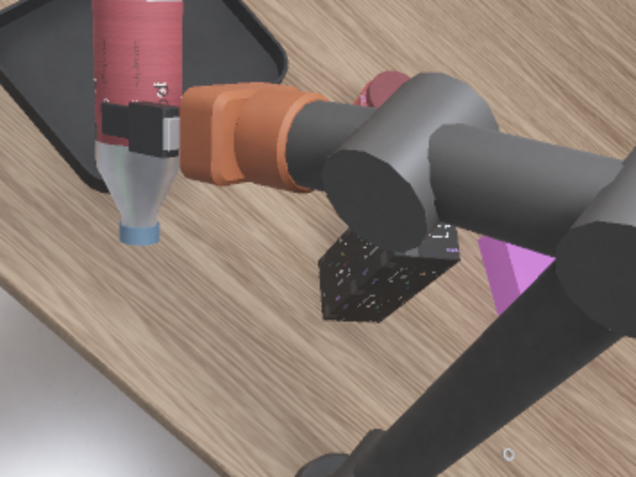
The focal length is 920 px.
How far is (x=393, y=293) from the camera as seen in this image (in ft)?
3.063

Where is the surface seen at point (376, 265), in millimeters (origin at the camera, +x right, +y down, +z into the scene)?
(54, 26, 874)

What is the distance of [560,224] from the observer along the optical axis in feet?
1.438

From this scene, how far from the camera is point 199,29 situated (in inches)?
42.84

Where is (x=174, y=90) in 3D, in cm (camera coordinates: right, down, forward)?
(-9.9, -10.2, 64.2)

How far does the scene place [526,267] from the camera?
1052 mm

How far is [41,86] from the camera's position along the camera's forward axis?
3.247ft

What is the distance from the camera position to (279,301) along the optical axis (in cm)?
98.9

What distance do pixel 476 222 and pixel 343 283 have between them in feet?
1.564

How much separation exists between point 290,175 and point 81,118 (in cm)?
50.4

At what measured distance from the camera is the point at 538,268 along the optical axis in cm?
105.7

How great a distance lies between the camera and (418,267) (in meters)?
0.869

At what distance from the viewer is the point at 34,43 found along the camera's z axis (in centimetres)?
100.7

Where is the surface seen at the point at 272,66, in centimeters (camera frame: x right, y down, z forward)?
(-5.4, -20.0, 110.3)
